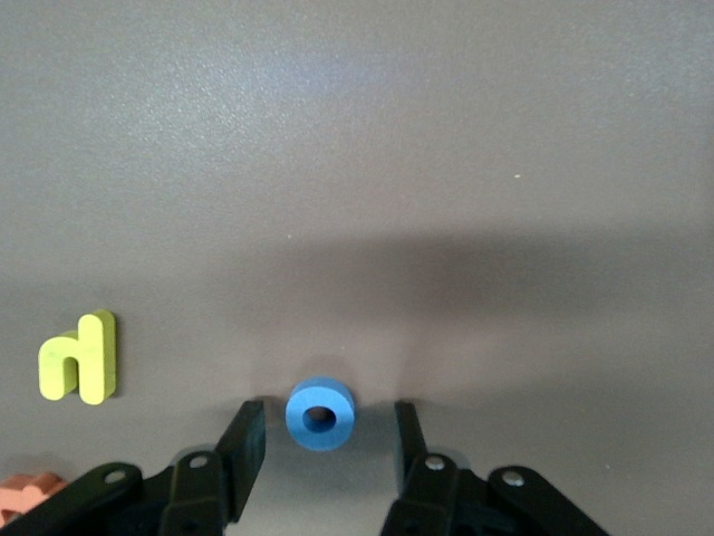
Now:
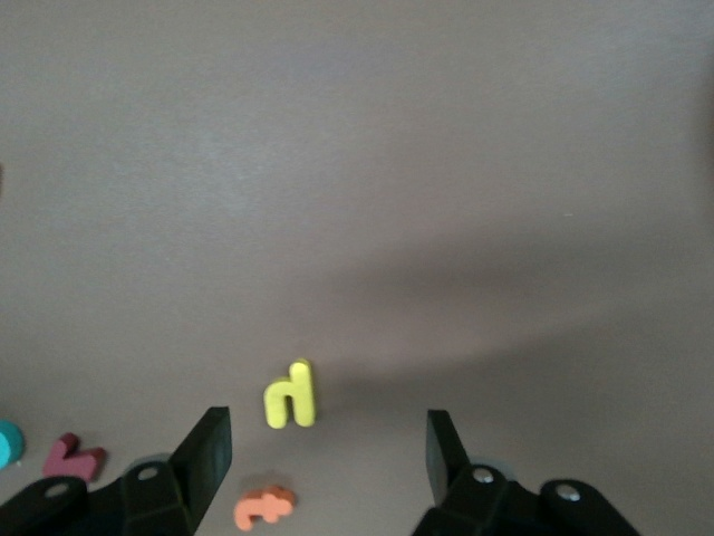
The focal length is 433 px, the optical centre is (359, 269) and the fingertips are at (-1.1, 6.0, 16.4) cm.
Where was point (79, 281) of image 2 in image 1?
out of view
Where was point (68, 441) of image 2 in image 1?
out of view
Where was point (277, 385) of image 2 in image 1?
[58, 342]
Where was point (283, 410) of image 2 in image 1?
[64, 376]
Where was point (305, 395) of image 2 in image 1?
[96, 362]
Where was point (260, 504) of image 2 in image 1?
[19, 497]
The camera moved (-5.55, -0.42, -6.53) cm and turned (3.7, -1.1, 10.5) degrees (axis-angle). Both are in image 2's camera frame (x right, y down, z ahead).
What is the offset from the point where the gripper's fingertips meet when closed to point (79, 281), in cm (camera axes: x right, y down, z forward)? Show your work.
Match in image 1: out of view, so can't triangulate
Depth by eye ≈ 22.0 cm
Right of the camera ≈ -14.4 cm
Down from the camera ≈ 0.6 cm
Offset = (right, down, depth) - fingertips = (-14.4, 0.6, 22.0) - (-1.1, 6.0, 16.4) = (-13.3, -5.4, 5.6) cm
Would closing now pinch that exact spot? no
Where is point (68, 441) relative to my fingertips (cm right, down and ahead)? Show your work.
Match in image 1: out of view, so can't triangulate
Depth by eye ≈ 22.4 cm
Right of the camera ≈ -15.3 cm
Down from the camera ≈ 9.0 cm
Offset = (right, down, depth) - fingertips = (-15.3, 9.0, 22.4) - (-1.1, 6.0, 16.4) = (-14.2, 3.0, 6.0) cm
Would closing now pinch that exact spot? no
